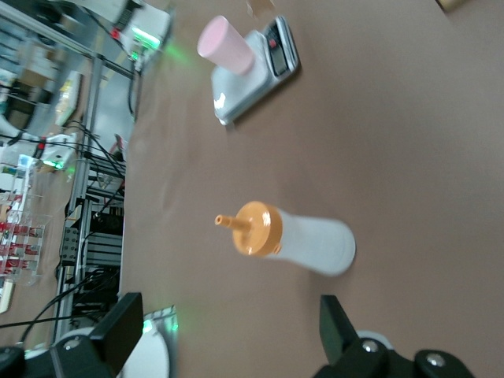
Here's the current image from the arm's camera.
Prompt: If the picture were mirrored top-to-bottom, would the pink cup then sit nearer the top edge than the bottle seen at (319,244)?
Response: no

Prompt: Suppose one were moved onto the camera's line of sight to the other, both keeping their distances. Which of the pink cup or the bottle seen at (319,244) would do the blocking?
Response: the bottle

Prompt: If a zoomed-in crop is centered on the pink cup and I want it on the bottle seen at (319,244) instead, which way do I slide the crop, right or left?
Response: right

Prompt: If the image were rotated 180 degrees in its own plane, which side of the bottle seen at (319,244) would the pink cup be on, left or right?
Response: right

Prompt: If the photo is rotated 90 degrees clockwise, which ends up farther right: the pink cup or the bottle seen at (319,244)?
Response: the pink cup

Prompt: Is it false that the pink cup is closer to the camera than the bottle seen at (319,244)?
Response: yes

